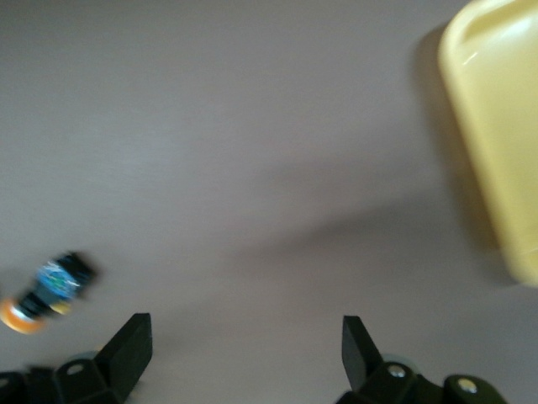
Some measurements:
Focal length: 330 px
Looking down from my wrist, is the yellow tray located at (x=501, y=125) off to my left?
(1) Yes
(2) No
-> (2) No
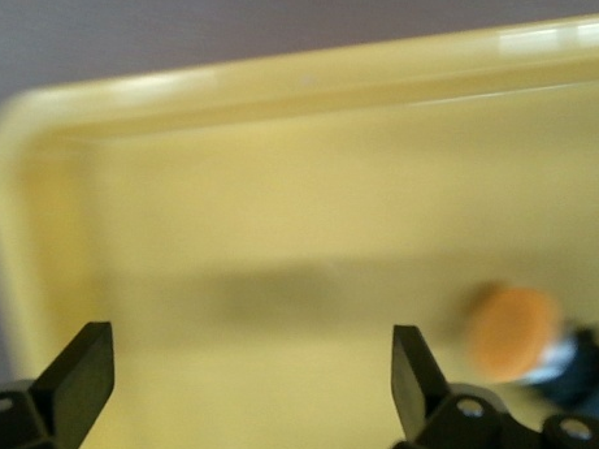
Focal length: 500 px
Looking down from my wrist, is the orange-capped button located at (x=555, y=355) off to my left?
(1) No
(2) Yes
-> (1) No
